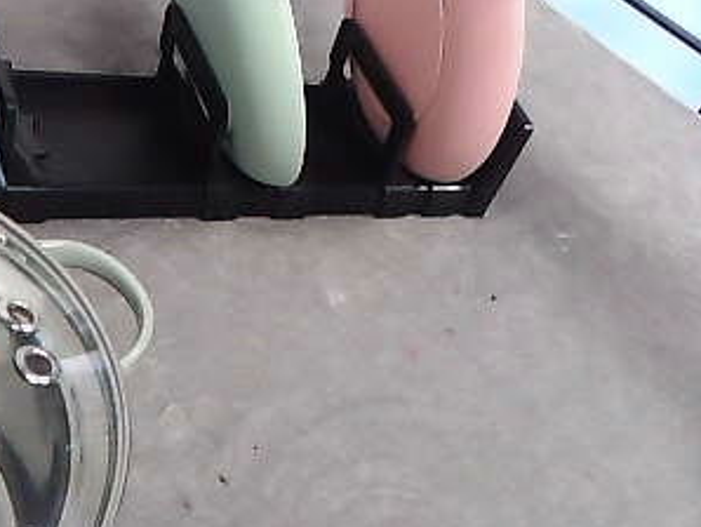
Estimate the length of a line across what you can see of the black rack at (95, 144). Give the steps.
Real span ≈ 11.6 cm
Edges: (168, 214), (188, 24)
Apparent span = √((188 - 168)² + (214 - 24)²) = 191 px
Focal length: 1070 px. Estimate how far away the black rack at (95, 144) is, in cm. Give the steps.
Depth = focal length × real span / apparent span = 1070 × 11.6 / 191 = 65.0 cm
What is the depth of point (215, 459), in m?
0.545
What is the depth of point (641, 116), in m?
0.930
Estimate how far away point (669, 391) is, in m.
0.693
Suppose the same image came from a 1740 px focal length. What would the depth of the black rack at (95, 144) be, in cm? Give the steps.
Depth = focal length × real span / apparent span = 1740 × 11.6 / 191 = 105.7 cm
